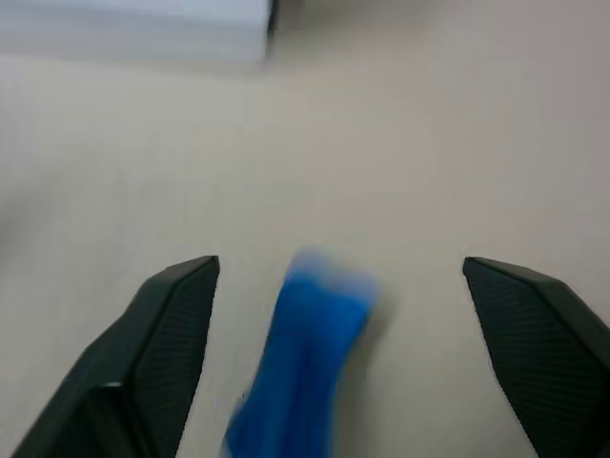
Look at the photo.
Is point <589, 444> further back in the scene than point <504, 307>? Yes or no?
no
Estimate how far from the lens point <174, 326> is. Give it in cm. No need to be exact. Don't use digits.
seven centimetres
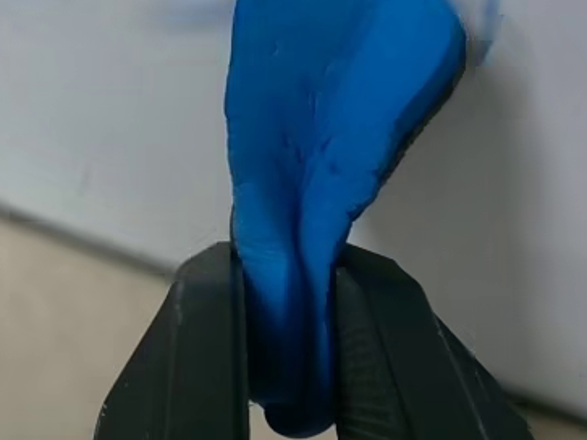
Is point <177, 392> further back in the scene than point <481, 12>? Yes or no?
no
Estimate how far from the lens point <112, 421> is. Give it in cm. No need to be exact. Don't use digits.
six centimetres
